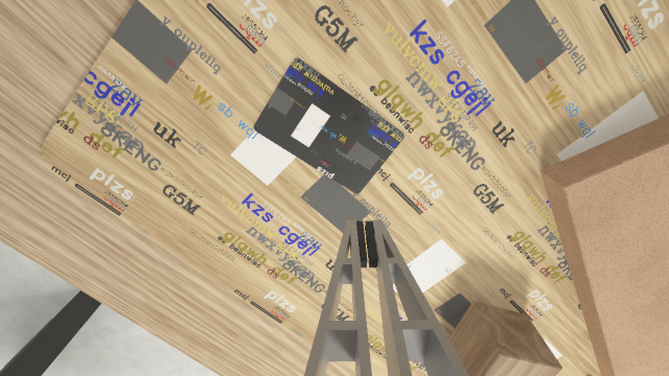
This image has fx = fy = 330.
i need the depth for the cube near [501, 344]
Answer in centimeters. Digits only. Answer: 24.6
am i right that the surface at [78, 346] is further from camera than the surface at [592, 218] Answer: Yes.
Range to the card near [327, 127] in centimeters? Digits only. Answer: 21.6
how far between the surface at [620, 337] and the cube near [501, 344]
Answer in centimeters. Digits only. Answer: 10.8
Say the depth of the surface at [559, 224]. Answer in centimeters. Digits only. Answer: 24.2
How far from the camera would you say the surface at [620, 337] is in centimeters? Digits only. Answer: 26.6
At what distance from the camera does the surface at [291, 200] appear in centimeters? Digits only. Answer: 24.0
If you measured straight from the card near [327, 127] to the surface at [559, 224] with a ruler, what would you get in centimeters? Digits only. Answer: 18.3
